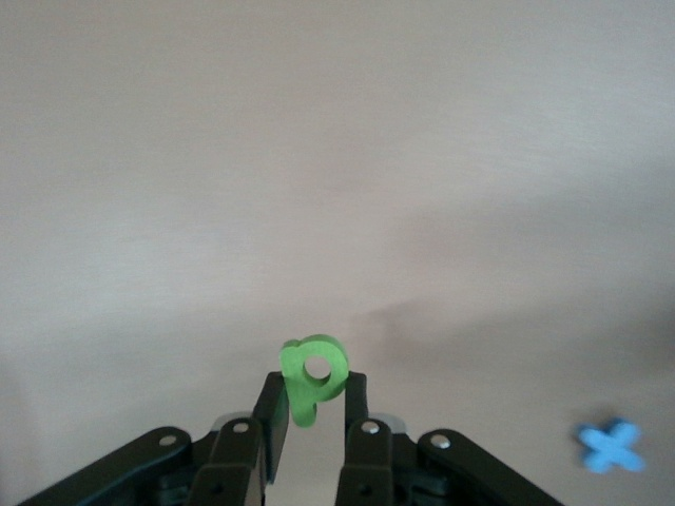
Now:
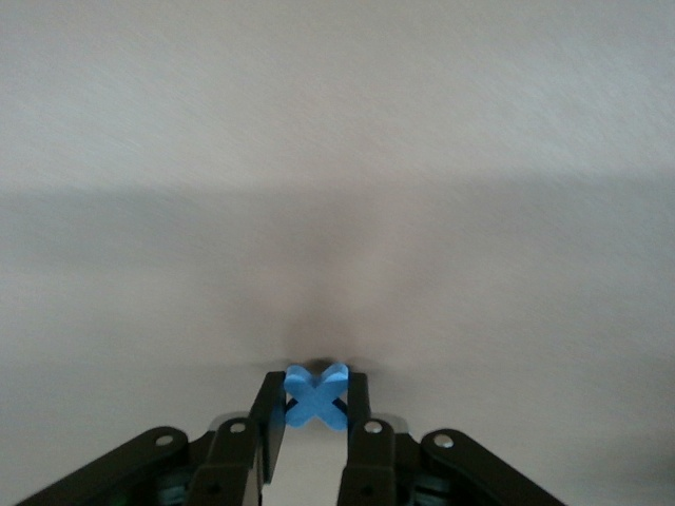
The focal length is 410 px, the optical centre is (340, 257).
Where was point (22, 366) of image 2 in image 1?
[310, 465]
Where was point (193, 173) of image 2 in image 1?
[414, 285]
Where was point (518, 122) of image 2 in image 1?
[635, 187]
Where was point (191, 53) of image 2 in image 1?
[396, 206]
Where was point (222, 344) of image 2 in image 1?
[462, 406]
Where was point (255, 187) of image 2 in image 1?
[461, 282]
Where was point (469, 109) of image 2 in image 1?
[597, 188]
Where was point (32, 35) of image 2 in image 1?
[287, 225]
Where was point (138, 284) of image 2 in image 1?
[389, 376]
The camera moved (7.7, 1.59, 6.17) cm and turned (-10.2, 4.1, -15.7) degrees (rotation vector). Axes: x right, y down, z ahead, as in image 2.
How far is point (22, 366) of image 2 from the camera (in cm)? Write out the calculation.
Same point in image 1: (310, 465)
Lens distortion: small
Without the rotation = (310, 465) rotated by (10.2, -4.1, 15.7) degrees = (241, 364)
Disparity in x = 241 - 22 = 219 px
Pixels from centre = 241 - 340 = -99 px
Depth = (focal length * move right - pixels from centre * move ahead) / disparity = (410 * 7.7 - (-99) * 6.17) / 219 = (3157 - (-610.83)) / 219 = 3767.83 / 219 = 17.2 cm
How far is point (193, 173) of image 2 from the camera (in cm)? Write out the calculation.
Same point in image 1: (414, 285)
Lens distortion: small
Without the rotation = (414, 285) rotated by (10.2, -4.1, 15.7) degrees = (384, 228)
Disparity in x = 384 - 193 = 191 px
Pixels from centre = 384 - 340 = 44 px
Depth = (focal length * move right - pixels from centre * move ahead) / disparity = (410 * 7.7 - 44 * 6.17) / 191 = (3157 - 271.48) / 191 = 2885.52 / 191 = 15.1 cm
